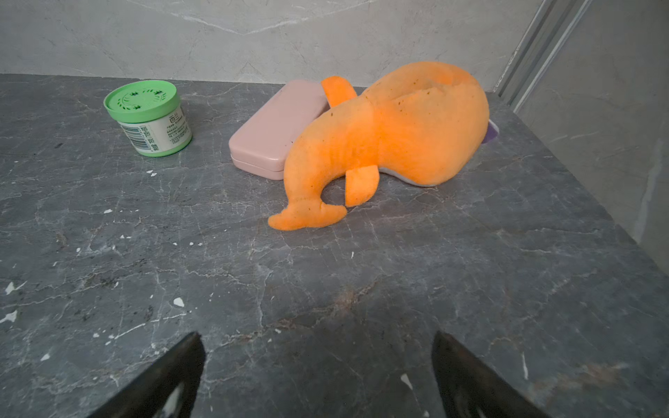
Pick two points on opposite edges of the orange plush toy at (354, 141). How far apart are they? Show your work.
Physical size ≈ 18.0 cm
Edges: (284, 168), (484, 93)
Apparent size = √((484 − 284)² + (168 − 93)²) = 214 px
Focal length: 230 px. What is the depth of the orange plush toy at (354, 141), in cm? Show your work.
Distance = focal length × physical size / apparent size = 230 × 18.0 / 214 = 19.3 cm
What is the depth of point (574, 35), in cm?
32.3
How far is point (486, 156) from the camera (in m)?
0.28
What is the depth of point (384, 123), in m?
0.19
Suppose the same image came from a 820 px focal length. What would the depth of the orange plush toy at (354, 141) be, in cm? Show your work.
Distance = focal length × physical size / apparent size = 820 × 18.0 / 214 = 69.0 cm
